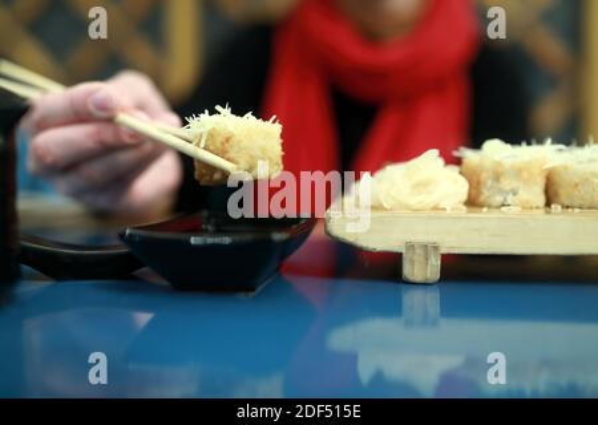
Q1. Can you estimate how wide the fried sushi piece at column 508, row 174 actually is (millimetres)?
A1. It's about 42 mm across.

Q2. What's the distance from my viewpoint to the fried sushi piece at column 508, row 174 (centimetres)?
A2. Roughly 48.7 cm.

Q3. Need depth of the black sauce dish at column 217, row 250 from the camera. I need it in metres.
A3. The camera is 0.432 m from the black sauce dish at column 217, row 250.

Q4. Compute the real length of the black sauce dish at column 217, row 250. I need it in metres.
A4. Approximately 0.080 m.

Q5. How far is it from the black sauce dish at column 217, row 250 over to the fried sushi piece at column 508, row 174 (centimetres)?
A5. My estimate is 15.8 cm.

